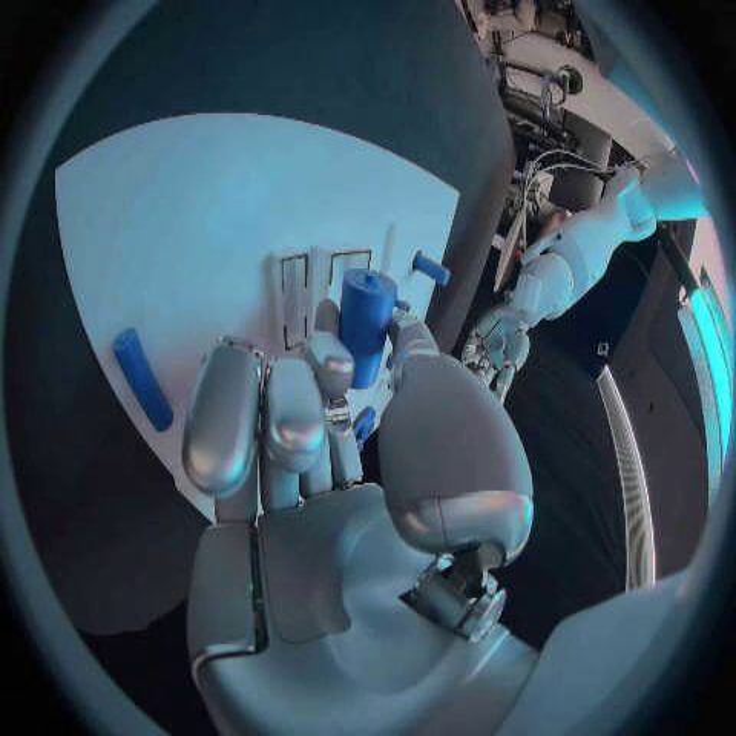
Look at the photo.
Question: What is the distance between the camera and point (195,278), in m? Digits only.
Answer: 0.086

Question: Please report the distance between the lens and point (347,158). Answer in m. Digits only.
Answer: 0.117

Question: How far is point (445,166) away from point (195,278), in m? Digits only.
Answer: 0.270

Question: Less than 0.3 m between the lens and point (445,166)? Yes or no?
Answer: yes

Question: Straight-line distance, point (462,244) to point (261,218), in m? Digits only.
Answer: 0.365

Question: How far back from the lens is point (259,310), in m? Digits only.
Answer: 0.126

